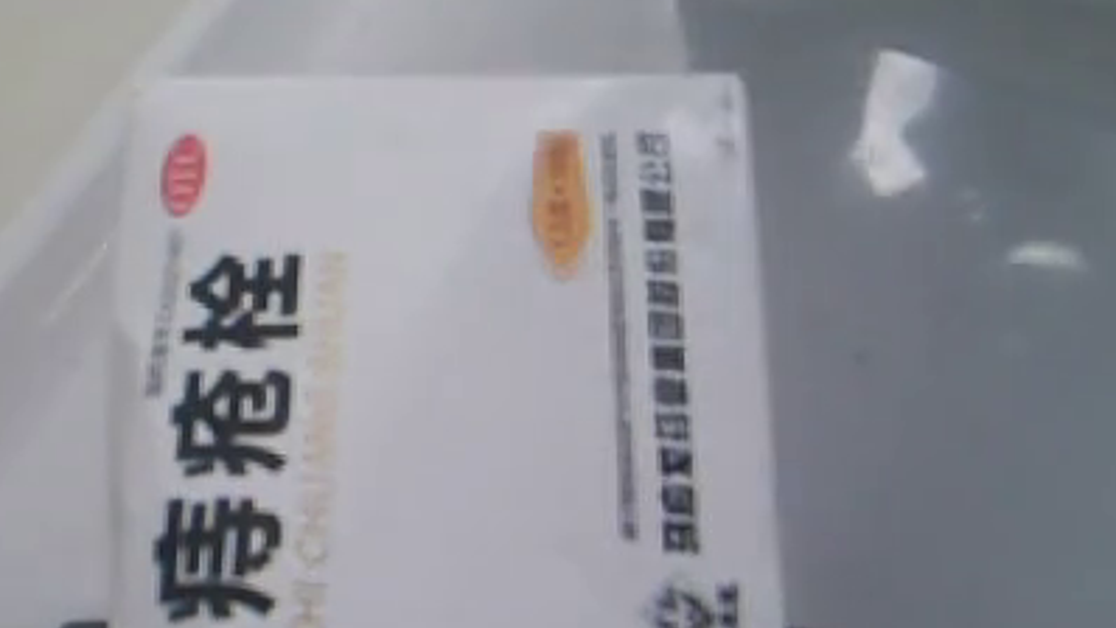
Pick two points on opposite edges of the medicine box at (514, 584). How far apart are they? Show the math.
Actual size ≈ 4.9 cm
Endpoints: (116, 584), (780, 584)
Apparent size = 780 − 116 = 664 px
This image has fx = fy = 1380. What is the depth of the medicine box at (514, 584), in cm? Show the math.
Distance from the camera = focal length × actual size ÷ apparent size = 1380 × 4.9 ÷ 664 = 10.2 cm
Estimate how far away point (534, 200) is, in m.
0.11
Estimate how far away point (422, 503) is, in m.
0.10
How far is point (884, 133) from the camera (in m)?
0.21
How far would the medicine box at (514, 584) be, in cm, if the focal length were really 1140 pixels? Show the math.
Distance from the camera = focal length × actual size ÷ apparent size = 1140 × 4.9 ÷ 664 = 8.4 cm
